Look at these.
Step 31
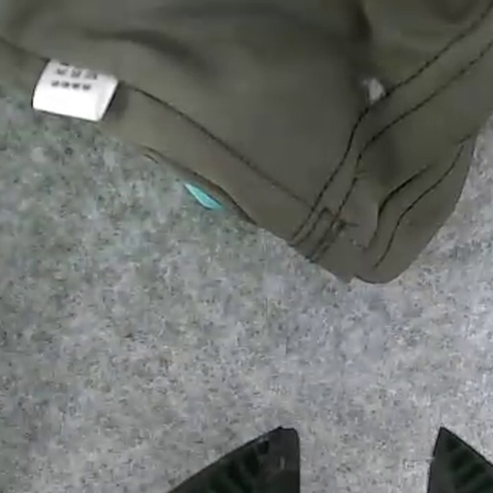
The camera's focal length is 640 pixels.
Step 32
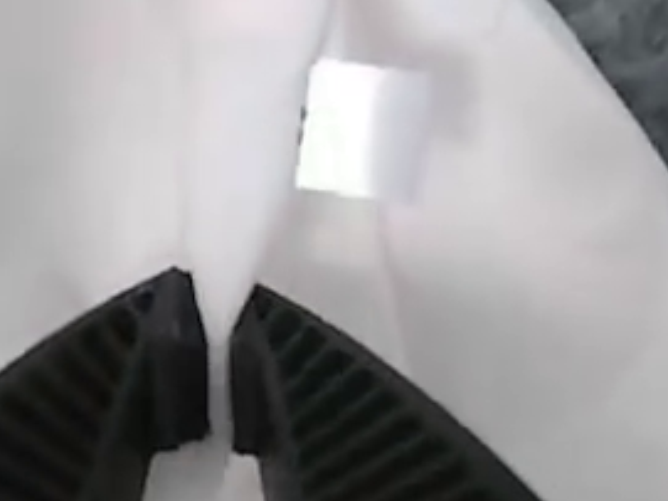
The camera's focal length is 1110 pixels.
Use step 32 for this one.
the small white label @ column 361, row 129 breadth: 1.6 cm
